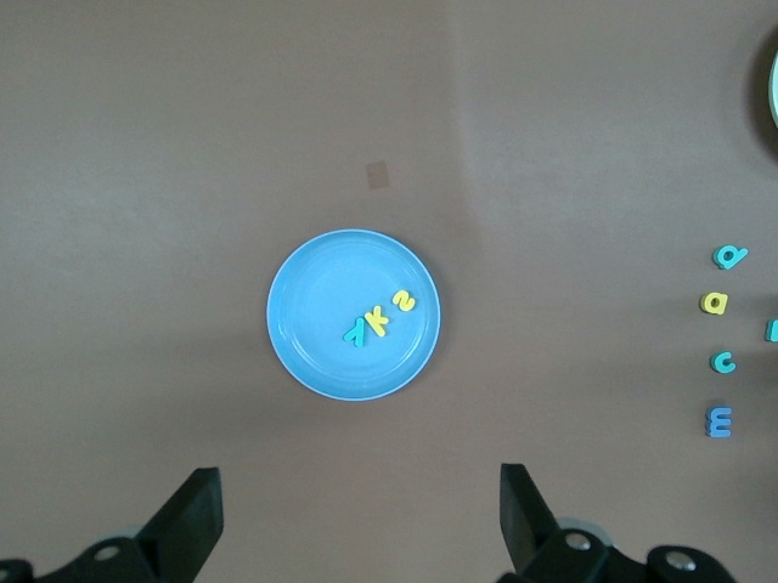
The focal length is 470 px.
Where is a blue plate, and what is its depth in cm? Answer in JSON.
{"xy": [305, 341], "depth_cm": 55.4}
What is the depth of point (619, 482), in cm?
57.1
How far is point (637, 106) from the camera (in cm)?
52.6
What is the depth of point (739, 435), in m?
0.561
